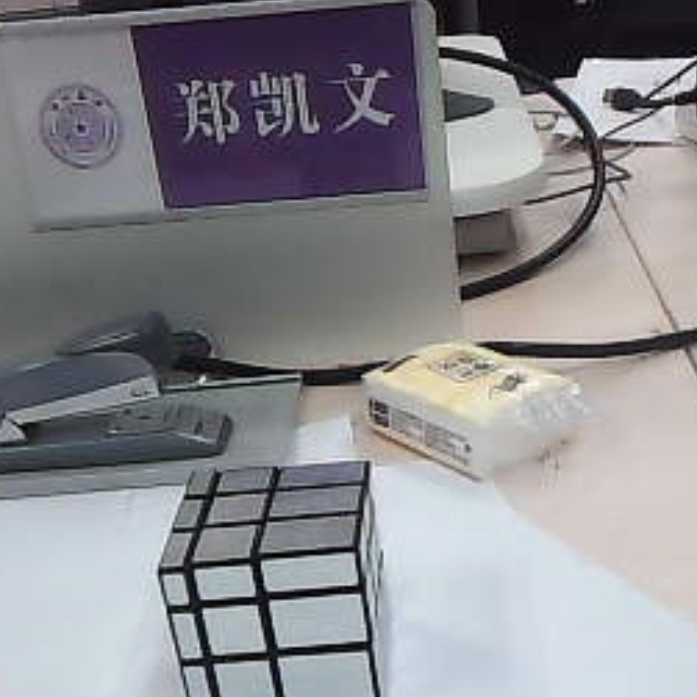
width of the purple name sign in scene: 3 in.
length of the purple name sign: 5 in.
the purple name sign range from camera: 22 in.
